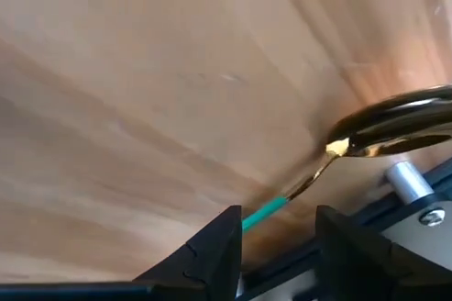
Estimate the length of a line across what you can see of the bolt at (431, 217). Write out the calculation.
Actual size ≈ 1.0 cm
Edges: (420, 222), (445, 213)
Size in pixels = √((445 - 420)² + (222 - 213)²) = 27 px
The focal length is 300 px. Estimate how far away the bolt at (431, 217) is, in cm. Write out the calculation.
Distance = focal length · actual size / size in pixels = 300 · 1.0 / 27 = 11.1 cm
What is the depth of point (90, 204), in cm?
9.9
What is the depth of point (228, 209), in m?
0.10
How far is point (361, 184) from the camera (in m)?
0.13
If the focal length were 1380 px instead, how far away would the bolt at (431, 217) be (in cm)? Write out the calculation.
Distance = focal length · actual size / size in pixels = 1380 · 1.0 / 27 = 51.1 cm
